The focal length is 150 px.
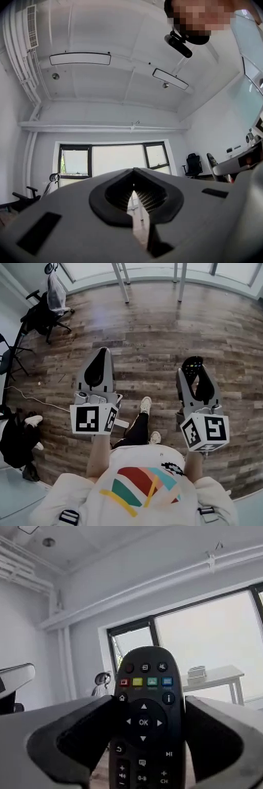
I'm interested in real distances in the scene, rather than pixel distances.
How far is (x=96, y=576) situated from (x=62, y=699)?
7.715 feet

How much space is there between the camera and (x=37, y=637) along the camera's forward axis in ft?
8.488

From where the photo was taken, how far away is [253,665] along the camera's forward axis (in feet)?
5.845

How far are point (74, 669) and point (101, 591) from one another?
1.551m

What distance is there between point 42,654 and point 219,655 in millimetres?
3064

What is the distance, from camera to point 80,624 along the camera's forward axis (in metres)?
2.726

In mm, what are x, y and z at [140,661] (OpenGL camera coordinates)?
(7, -3, -118)

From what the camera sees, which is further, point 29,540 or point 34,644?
point 34,644

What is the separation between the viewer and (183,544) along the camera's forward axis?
164.8cm

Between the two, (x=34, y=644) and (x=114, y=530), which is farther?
(x=34, y=644)

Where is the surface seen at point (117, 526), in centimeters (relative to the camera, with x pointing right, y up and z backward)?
(-28.6, 208.6, -181.2)

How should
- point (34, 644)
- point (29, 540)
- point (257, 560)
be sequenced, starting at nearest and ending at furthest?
point (257, 560), point (29, 540), point (34, 644)

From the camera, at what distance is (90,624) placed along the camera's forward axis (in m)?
2.615

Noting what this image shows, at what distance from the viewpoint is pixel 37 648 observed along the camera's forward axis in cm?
257.3

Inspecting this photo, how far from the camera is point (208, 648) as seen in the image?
206.5 centimetres

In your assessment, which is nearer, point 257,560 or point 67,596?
point 257,560

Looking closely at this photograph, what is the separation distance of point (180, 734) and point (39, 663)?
3.021m

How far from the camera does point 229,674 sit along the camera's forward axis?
4.135 ft

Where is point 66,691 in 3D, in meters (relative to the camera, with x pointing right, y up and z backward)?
(-1.170, -0.644, -2.667)

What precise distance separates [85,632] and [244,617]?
269.0cm

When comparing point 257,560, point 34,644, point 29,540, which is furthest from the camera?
point 34,644

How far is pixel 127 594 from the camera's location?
187.2 centimetres

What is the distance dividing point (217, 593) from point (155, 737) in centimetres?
230.2
